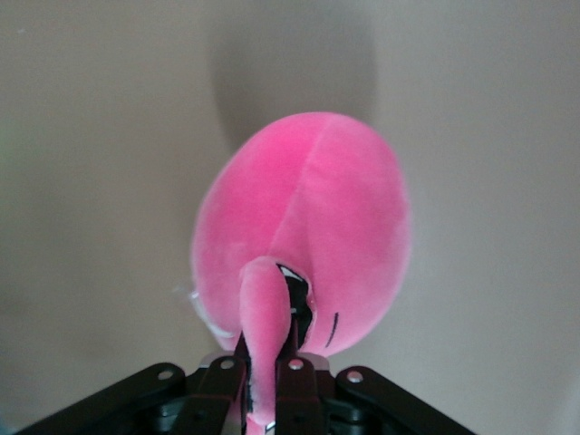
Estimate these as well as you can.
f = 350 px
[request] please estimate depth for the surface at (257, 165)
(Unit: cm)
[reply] 18.9 cm
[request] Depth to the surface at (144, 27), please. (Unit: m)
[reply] 0.335 m
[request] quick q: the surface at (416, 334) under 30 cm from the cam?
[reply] nope
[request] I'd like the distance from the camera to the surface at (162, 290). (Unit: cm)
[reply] 48.7 cm
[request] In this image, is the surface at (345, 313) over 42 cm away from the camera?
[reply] nope
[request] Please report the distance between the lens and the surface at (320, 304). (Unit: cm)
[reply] 17.5 cm
